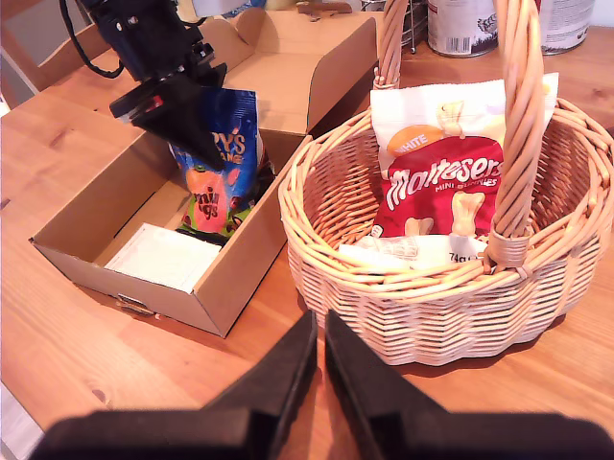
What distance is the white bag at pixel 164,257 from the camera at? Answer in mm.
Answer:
447 millimeters
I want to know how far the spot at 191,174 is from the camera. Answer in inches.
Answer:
16.8 inches
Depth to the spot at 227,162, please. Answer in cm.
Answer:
40.7 centimeters
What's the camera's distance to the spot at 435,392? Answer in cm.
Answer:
30.9 centimeters
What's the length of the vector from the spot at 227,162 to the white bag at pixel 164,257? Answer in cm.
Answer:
12.4 centimeters
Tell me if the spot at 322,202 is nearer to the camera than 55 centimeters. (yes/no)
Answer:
yes
